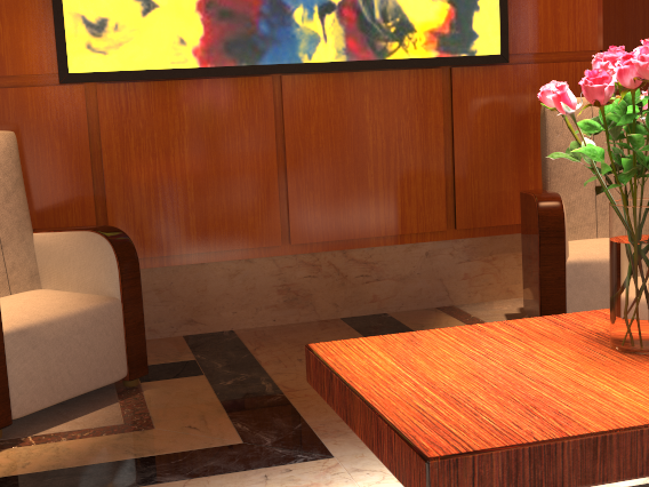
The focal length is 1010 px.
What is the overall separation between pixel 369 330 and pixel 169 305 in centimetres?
89

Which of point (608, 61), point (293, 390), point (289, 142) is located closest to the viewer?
point (608, 61)

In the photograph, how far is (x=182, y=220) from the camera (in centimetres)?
441

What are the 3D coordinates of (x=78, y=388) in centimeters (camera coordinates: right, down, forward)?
(-85, 50, 349)

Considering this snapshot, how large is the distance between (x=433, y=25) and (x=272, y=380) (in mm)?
1794

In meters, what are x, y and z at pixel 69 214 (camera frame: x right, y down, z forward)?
(-1.08, -0.12, 4.28)

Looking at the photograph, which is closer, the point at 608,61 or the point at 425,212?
the point at 608,61

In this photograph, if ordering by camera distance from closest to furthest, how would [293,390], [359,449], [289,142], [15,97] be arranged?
[359,449], [293,390], [15,97], [289,142]

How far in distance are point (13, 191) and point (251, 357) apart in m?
1.13

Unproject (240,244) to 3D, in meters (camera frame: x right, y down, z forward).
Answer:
(-0.37, 0.00, 4.49)

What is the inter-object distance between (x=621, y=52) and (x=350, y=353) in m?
0.79

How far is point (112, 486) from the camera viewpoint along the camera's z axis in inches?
111

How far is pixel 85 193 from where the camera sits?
169 inches

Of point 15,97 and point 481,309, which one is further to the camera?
point 481,309

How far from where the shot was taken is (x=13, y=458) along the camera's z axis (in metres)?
3.08

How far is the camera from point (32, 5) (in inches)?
163

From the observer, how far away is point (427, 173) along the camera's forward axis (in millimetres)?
4679

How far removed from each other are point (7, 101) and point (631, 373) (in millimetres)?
3087

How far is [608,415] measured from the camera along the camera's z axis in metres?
1.61

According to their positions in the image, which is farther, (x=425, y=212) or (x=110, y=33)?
(x=425, y=212)

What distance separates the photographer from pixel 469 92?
4.67 meters

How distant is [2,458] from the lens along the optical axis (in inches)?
121

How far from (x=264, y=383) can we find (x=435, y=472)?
7.55ft
